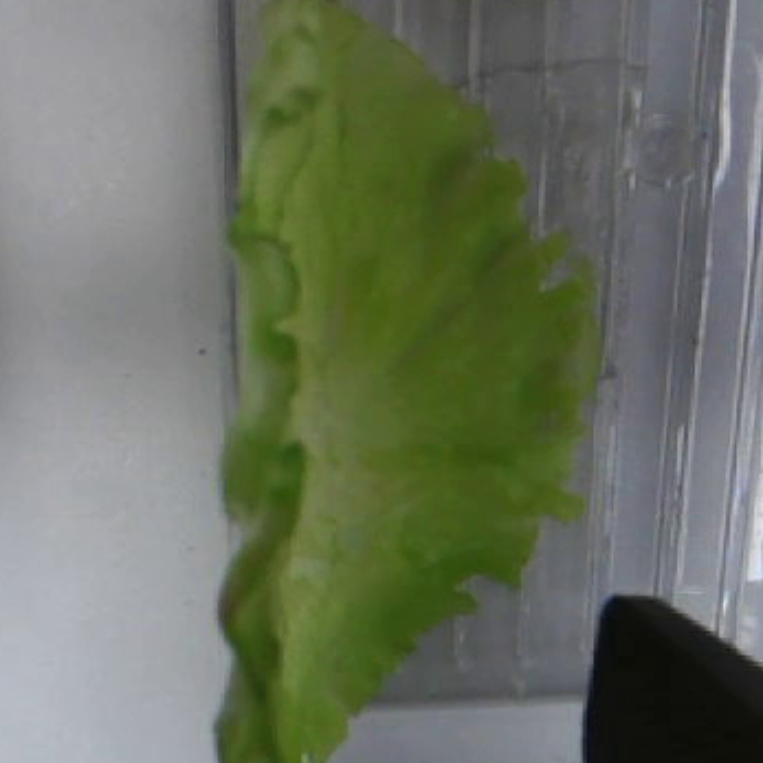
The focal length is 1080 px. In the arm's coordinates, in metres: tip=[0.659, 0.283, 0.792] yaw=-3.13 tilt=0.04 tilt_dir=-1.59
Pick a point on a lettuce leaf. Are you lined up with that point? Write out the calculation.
Lettuce leaf: at (396, 491)
Going straight down, the gripper lands at: (219, 470)
Error right in the picture ~ 0.027 m
Error up in the picture ~ 0.003 m
Picture right, in the arm's axes = (cos(yaw), sin(yaw)) = (cos(-3.13), sin(-3.13)) = (-1.000, -0.012)
Picture up, in the arm's axes = (-sin(yaw), cos(yaw)) = (0.012, -1.000)
Move = error right * picture right + error up * picture up = 0.027 * (-1.000, -0.012) + 0.003 * (0.012, -1.000) = (-0.027, -0.003) m
Target = tip + move = (0.659, 0.283) + (-0.027, -0.003) = (0.632, 0.280) m
Length of the move = sqrt((-0.027)**2 + (-0.003)**2) = 0.027 m
Lined up (within 0.02 m)? 0.027 >= 0.02, so no
